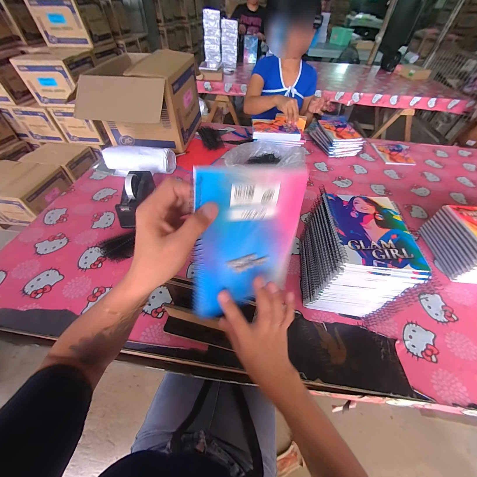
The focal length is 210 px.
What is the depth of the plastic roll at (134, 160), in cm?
84.3
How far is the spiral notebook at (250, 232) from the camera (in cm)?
26.9
